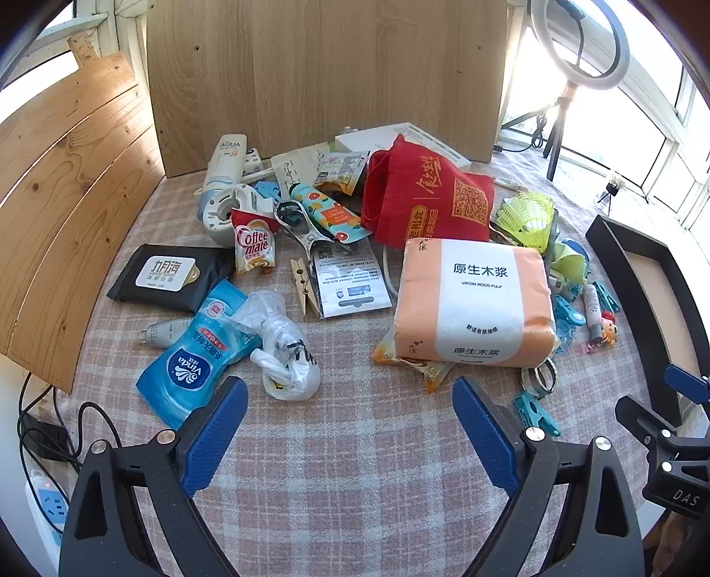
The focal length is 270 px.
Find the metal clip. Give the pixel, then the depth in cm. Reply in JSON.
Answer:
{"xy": [541, 377], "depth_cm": 18.4}

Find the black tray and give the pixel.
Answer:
(648, 284)

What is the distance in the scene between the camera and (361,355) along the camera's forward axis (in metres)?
0.199

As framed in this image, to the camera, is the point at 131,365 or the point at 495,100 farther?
the point at 495,100

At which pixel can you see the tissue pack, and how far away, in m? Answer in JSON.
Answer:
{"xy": [477, 302], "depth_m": 0.153}

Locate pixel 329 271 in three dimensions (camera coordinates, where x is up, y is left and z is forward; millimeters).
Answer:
(25, 18, 230)

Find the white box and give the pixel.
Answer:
(391, 135)

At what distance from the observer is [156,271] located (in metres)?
0.219

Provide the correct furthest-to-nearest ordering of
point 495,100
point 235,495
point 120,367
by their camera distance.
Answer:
point 495,100
point 120,367
point 235,495

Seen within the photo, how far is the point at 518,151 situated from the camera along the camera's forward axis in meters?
0.442

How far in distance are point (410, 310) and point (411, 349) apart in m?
0.027

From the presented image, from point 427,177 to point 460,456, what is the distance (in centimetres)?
21.2

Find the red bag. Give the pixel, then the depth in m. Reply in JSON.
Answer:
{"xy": [425, 199], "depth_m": 0.197}

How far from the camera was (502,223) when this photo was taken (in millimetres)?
240

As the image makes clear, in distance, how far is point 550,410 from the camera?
171mm

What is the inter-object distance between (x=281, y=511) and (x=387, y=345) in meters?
0.142

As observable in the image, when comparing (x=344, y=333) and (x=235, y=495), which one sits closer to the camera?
(x=235, y=495)

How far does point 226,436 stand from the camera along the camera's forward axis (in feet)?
0.278

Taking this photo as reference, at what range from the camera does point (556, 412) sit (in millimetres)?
170

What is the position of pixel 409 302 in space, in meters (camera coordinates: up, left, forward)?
(-0.001, -0.036, 0.164)

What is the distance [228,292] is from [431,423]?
0.184 m

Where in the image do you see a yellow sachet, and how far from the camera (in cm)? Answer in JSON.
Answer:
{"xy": [432, 370], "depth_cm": 17.9}

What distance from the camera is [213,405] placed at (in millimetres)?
84
